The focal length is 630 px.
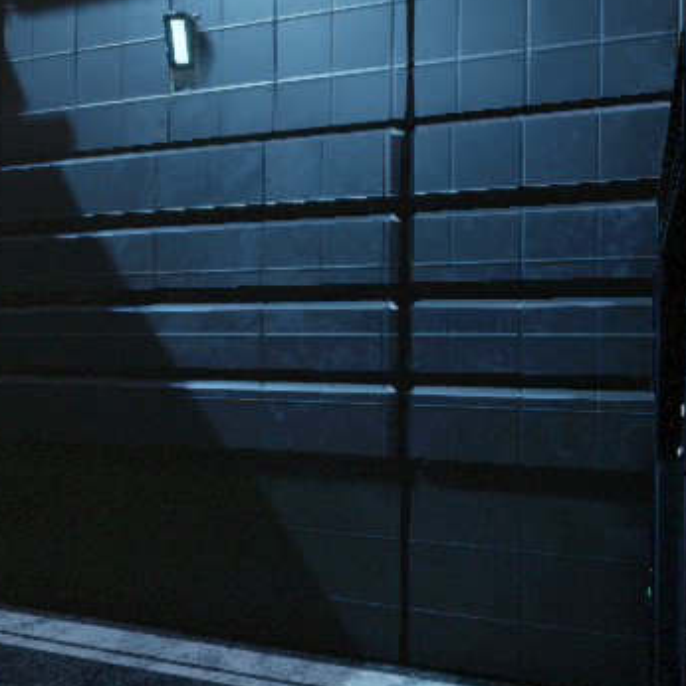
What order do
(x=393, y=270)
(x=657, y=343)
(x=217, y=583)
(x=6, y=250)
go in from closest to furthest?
1. (x=657, y=343)
2. (x=393, y=270)
3. (x=217, y=583)
4. (x=6, y=250)

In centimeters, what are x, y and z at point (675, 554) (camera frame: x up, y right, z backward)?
(-190, 299, -527)

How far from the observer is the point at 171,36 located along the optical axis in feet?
27.4

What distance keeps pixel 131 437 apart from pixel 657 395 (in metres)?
6.17

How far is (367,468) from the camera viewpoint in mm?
7162

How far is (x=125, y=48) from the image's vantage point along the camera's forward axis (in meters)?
8.76

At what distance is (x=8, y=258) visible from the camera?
9249mm

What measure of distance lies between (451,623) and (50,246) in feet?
22.4

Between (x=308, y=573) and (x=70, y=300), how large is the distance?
15.7ft

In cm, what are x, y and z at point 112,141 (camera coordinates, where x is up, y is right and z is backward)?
(259, -289, -883)

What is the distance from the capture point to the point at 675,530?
5.27 metres

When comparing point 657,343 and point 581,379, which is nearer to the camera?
point 657,343

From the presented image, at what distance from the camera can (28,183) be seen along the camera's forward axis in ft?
29.9

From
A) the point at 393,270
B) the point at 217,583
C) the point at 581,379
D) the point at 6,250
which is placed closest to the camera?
the point at 581,379

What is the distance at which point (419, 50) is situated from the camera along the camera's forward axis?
700 cm

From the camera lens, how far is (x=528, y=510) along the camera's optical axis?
20.9ft

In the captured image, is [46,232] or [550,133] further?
[46,232]

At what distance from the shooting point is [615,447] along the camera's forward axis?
5.79 metres

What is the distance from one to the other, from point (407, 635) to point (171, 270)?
511cm

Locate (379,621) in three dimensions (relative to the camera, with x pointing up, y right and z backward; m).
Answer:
(-3.11, 0.45, -7.06)

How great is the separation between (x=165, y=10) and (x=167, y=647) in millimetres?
7770

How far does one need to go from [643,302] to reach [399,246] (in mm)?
2624

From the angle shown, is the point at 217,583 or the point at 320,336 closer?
the point at 320,336
